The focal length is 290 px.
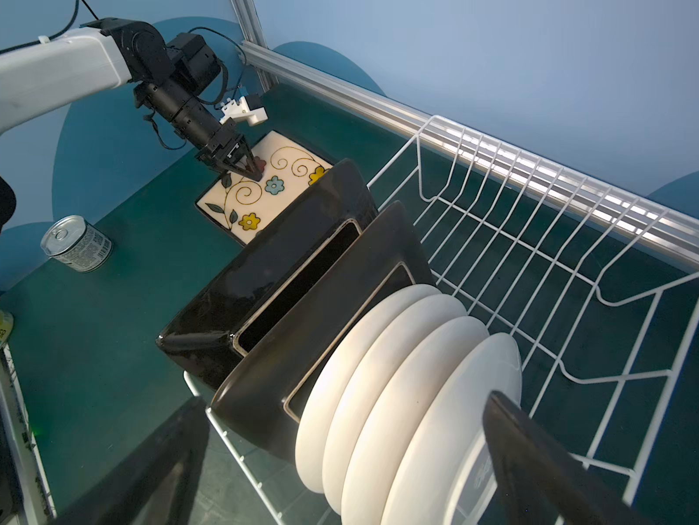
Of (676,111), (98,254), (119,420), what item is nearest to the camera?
(676,111)

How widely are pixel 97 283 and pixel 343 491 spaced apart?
1.787ft

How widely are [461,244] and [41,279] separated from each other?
2.442 feet

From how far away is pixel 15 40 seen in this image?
408 mm

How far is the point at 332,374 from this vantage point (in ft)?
0.714

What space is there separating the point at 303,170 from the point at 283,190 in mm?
52

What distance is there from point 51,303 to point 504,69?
31.45 inches

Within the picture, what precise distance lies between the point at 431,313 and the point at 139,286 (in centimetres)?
49.6

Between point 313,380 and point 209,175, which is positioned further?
point 209,175

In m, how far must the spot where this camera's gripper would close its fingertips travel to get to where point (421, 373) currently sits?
0.129

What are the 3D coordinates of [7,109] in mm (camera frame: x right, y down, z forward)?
(-337, -140, 266)

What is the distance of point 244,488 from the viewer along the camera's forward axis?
0.354 m

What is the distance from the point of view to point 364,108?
51.5 centimetres

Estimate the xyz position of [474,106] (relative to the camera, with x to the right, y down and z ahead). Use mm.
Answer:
(192, -227, 445)

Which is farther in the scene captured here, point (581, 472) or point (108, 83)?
point (108, 83)

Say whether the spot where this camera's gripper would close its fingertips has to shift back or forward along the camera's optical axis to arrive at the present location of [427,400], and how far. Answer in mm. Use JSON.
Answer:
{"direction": "forward", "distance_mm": 107}

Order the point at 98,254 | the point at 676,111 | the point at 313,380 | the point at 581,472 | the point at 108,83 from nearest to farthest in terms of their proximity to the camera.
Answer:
the point at 581,472, the point at 313,380, the point at 676,111, the point at 108,83, the point at 98,254

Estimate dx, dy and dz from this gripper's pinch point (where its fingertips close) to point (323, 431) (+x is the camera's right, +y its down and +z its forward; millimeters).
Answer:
(-15, 69, 121)

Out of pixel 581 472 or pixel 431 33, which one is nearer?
pixel 581 472

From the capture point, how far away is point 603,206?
0.359m

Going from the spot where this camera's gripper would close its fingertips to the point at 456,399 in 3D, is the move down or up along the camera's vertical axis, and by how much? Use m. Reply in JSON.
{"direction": "down", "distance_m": 0.041}

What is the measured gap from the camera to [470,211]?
1.528 ft

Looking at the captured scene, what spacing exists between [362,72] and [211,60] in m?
0.271

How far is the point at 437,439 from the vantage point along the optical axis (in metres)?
0.199

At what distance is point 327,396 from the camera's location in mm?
217

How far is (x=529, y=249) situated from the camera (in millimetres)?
424

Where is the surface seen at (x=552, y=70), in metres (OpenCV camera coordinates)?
(0.245, -0.218, 0.348)
